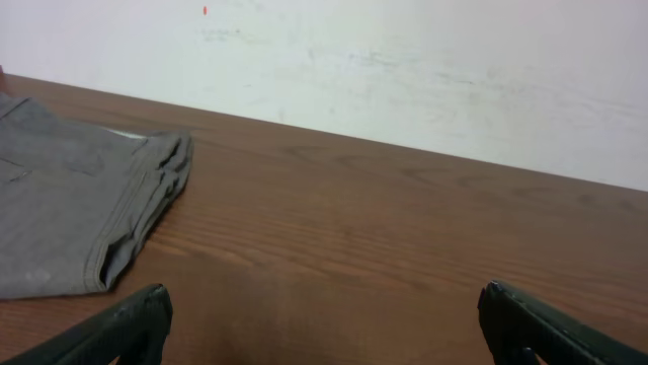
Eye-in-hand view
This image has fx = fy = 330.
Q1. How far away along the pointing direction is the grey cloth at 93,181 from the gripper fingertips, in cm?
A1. It's 25.2 centimetres.

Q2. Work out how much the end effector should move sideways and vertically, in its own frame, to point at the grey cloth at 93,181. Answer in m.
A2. It's 0.257 metres left and 0.085 metres down in the gripper's frame.

